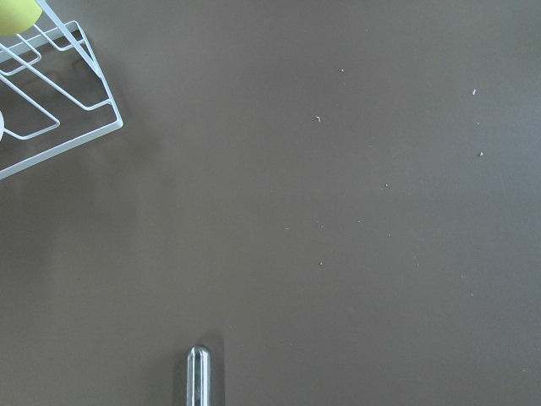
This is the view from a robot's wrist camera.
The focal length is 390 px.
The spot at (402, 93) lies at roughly 43 centimetres from the camera.
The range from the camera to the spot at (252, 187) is 41 centimetres.
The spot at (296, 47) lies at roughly 44 centimetres from the camera.
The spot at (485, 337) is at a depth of 39 centimetres.
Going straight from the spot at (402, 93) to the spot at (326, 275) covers 22 centimetres.
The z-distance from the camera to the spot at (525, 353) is 38 centimetres.
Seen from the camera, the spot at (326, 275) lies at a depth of 40 centimetres.
